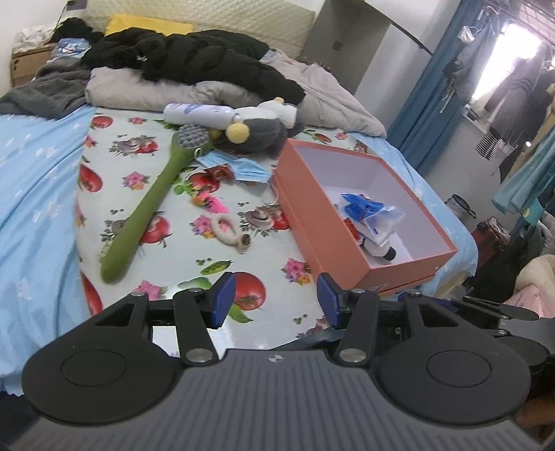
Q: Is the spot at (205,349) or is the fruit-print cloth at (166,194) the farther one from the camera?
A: the fruit-print cloth at (166,194)
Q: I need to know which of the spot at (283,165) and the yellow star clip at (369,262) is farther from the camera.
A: I can't tell, because I don't see any yellow star clip.
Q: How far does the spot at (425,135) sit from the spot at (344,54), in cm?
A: 111.9 centimetres
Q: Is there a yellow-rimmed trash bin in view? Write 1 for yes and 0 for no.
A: 0
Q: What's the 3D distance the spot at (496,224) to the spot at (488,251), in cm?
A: 22.8 centimetres
